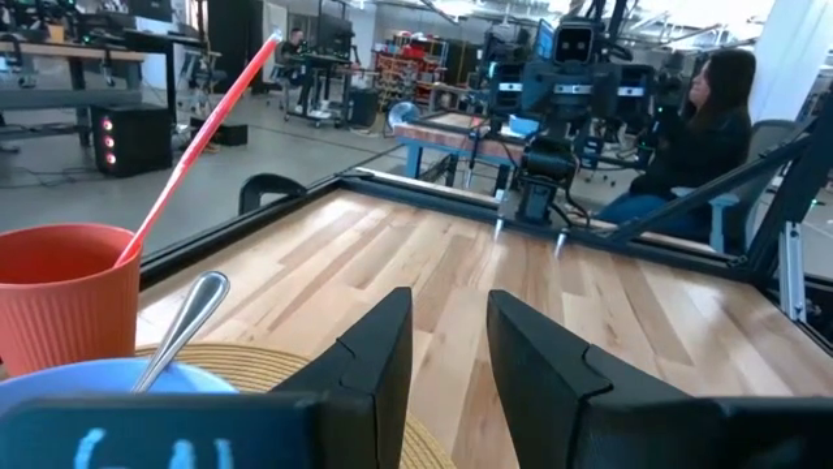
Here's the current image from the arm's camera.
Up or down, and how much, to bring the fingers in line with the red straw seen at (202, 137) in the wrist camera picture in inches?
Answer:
The up/down offset of the red straw seen at (202, 137) from the tool axis, in the gripper frame, is 1.0 in up.
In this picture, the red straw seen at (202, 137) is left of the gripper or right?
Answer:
The red straw seen at (202, 137) lies to the gripper's left.
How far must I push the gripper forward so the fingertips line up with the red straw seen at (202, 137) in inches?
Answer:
The red straw seen at (202, 137) lies ahead of the gripper tips, along the gripper axis, by 6.6 in.
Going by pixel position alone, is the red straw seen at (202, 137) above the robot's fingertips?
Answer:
Yes.
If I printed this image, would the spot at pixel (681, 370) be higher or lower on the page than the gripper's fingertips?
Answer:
The spot at pixel (681, 370) is lower in the image.
